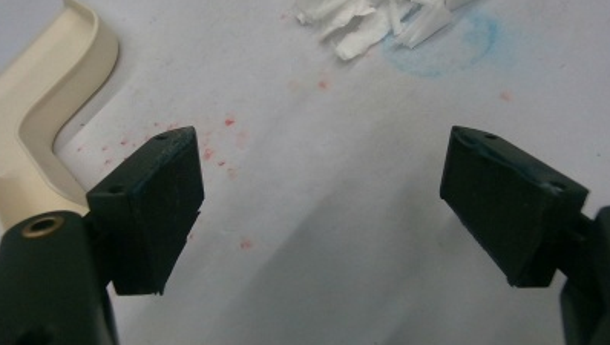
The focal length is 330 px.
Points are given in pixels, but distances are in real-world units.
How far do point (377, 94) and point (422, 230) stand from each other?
0.058 meters

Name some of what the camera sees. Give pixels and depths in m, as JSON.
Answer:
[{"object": "scraps", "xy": [379, 11], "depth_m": 0.149}]

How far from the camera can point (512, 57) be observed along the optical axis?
0.126 metres

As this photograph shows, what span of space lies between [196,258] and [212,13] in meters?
0.140

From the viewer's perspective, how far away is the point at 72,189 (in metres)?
0.150

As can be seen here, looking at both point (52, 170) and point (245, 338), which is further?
point (52, 170)

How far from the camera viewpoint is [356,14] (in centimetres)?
15.1

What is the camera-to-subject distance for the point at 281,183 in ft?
0.434

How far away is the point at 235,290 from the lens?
0.120 meters

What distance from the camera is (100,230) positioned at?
0.070 meters

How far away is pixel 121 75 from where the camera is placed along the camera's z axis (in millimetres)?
191

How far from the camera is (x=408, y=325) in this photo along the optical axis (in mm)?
101

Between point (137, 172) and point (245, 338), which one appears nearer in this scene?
point (137, 172)

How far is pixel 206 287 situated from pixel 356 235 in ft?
0.193

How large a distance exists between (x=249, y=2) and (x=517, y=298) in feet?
0.604

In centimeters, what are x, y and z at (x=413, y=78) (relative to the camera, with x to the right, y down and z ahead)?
(4.4, -3.8, 13.5)

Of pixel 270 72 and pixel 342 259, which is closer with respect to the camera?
pixel 342 259

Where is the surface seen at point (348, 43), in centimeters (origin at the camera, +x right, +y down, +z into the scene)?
(1.9, -5.7, 14.7)
